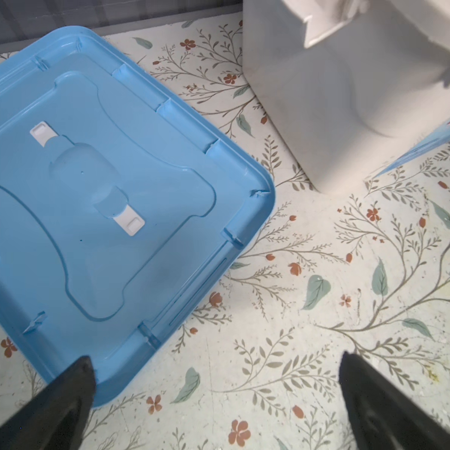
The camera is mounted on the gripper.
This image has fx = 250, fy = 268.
> Viewed in portrait after an anticlockwise quarter-turn, does the blue lid lie toward the bottom or top?
bottom
> Is it false that the blue lid sits left of the photo's centre?
no
